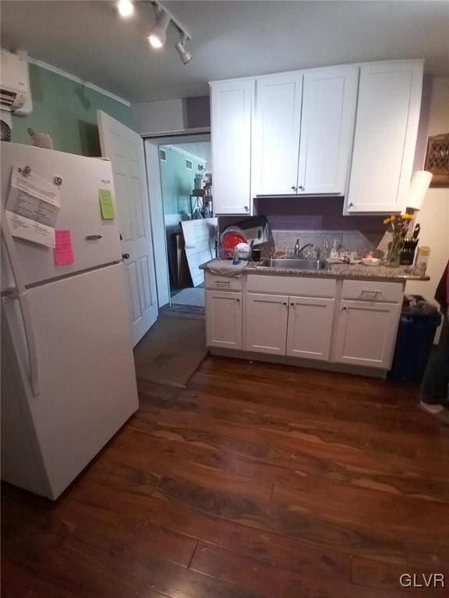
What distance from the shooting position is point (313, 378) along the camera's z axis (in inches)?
94.5

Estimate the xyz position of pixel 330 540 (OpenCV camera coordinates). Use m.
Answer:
(0.46, 1.05, 1.24)

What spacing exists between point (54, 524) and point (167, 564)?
57 cm

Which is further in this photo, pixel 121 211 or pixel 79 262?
pixel 121 211

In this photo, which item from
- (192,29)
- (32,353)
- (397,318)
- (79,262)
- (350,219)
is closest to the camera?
(32,353)

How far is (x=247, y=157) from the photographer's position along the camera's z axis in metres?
2.43

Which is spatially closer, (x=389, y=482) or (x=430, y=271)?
(x=389, y=482)

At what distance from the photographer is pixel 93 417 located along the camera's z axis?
62.1 inches

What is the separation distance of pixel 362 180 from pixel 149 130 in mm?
2149

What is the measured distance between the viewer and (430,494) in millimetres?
1432

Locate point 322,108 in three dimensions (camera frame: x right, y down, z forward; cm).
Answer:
(75, -146, 219)

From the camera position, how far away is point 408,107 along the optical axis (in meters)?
2.05

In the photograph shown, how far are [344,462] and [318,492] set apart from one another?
0.89ft

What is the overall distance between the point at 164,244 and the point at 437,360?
9.77 ft

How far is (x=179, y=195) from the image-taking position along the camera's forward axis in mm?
4961

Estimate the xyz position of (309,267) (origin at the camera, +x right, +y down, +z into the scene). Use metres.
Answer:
(0.80, -0.30, 2.68)

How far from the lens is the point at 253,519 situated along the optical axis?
4.36 ft

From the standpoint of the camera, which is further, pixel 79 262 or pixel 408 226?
pixel 408 226

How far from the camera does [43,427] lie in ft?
4.16

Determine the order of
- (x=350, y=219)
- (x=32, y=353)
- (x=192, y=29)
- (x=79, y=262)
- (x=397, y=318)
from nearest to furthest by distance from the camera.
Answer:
(x=32, y=353), (x=79, y=262), (x=192, y=29), (x=397, y=318), (x=350, y=219)

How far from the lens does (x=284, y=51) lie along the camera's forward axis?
191 cm

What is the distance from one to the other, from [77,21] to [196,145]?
349cm

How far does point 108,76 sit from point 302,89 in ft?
5.05
